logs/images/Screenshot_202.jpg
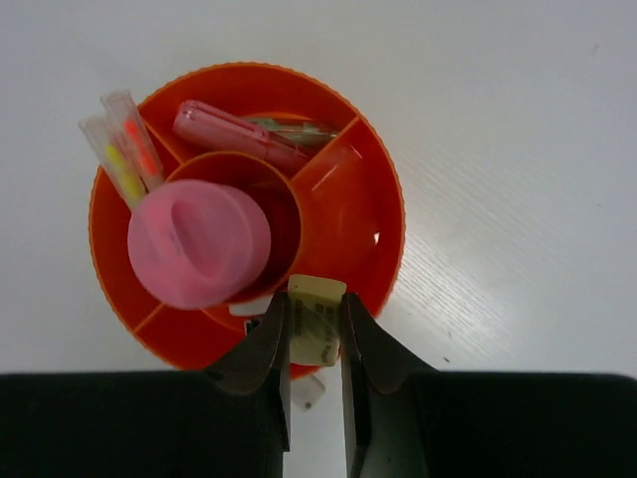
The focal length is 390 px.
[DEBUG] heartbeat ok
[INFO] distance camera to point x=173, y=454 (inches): 1.2
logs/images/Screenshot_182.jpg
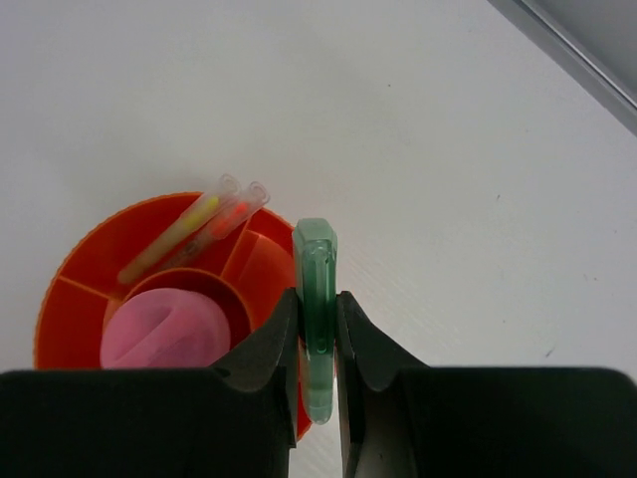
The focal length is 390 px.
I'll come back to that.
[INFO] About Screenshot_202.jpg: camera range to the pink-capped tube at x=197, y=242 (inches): 4.8
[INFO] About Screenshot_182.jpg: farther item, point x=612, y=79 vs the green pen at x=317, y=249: point x=612, y=79
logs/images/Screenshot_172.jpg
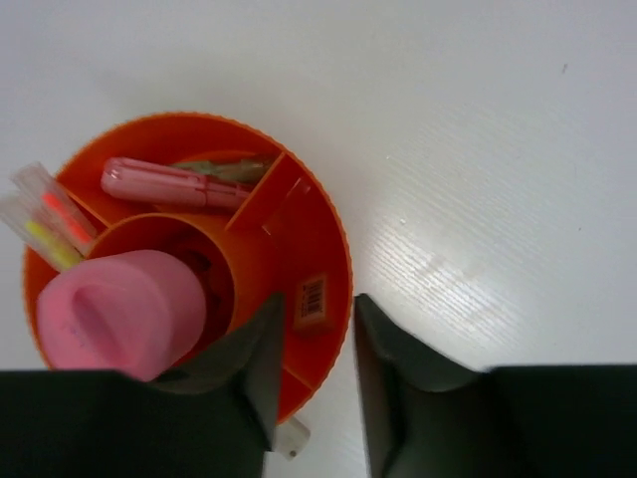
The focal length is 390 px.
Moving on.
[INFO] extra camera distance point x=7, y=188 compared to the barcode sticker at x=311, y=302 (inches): 3.0
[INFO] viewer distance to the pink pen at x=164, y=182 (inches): 7.4
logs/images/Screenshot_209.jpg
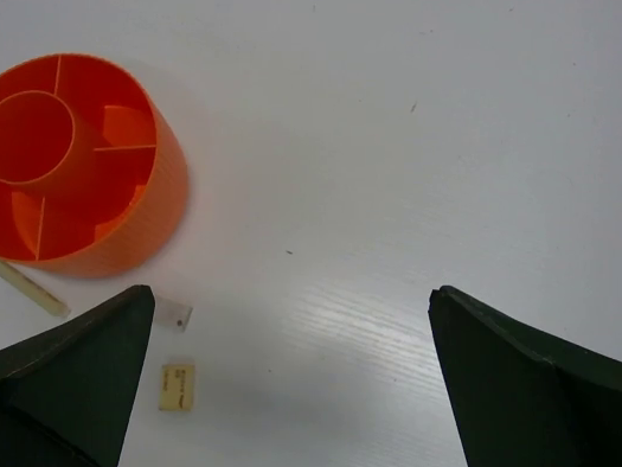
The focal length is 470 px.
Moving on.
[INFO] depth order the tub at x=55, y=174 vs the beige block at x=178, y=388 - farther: beige block
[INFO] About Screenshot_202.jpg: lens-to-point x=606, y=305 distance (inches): 10.4
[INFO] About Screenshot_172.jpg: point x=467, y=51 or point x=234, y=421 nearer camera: point x=234, y=421
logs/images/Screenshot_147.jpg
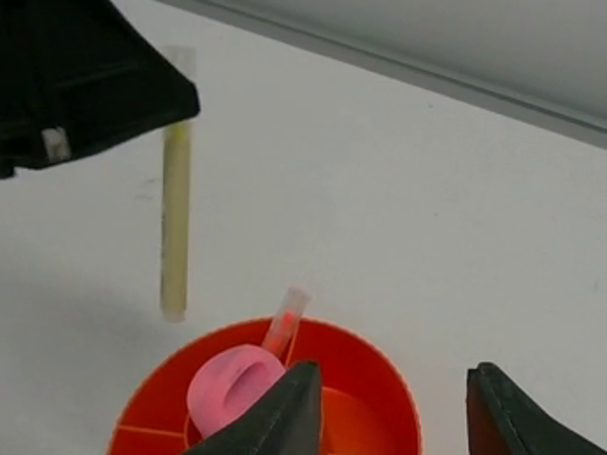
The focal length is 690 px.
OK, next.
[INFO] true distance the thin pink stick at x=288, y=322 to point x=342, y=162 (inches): 9.9
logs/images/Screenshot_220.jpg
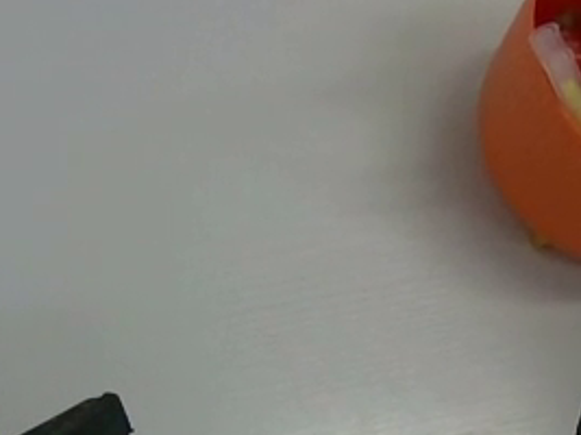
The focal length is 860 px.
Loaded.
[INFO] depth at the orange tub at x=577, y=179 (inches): 14.1
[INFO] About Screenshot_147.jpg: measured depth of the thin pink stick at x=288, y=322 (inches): 14.2
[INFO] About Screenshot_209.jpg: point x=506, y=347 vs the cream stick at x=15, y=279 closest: point x=506, y=347
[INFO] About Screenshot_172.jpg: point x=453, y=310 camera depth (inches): 10.1
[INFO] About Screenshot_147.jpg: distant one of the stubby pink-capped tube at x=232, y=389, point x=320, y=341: point x=320, y=341
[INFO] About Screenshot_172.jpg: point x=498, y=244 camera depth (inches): 9.9
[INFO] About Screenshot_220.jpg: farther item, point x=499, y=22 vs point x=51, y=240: point x=499, y=22
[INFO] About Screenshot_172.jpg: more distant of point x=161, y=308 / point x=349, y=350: point x=349, y=350
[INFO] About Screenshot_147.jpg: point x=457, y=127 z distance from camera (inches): 23.7
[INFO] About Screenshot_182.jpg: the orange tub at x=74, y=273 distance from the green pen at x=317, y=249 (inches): 5.8
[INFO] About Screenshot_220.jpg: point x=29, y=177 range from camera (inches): 15.7
